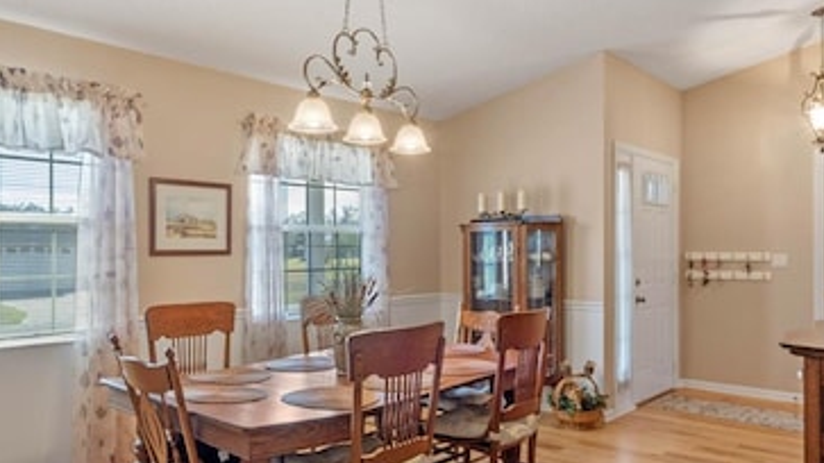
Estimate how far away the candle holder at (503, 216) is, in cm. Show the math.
Edges: (475, 218), (525, 218)
Actual size: about 40.0 cm
Size in pixels = 525 - 475 = 50 px
Focal length: about 660 px
Distance = focal length * actual size / size in pixels = 660 * 40.0 / 50 = 528.0 cm
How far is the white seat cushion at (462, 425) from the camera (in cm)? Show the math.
Edges: (436, 422), (490, 423)
Actual size: about 25.3 cm
Size in pixels = sqrt((490 - 436)^2 + (423 - 422)^2) = 54 px
Distance = focal length * actual size / size in pixels = 660 * 25.3 / 54 = 309.2 cm
